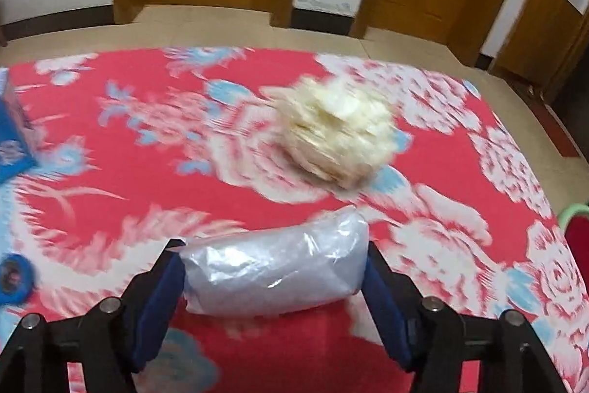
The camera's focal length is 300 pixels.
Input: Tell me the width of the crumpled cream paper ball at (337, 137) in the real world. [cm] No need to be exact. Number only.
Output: 7
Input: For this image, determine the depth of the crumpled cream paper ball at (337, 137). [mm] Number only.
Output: 153
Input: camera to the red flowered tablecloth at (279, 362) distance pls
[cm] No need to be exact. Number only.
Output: 11
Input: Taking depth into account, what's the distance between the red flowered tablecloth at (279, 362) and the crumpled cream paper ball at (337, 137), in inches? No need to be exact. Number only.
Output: 4
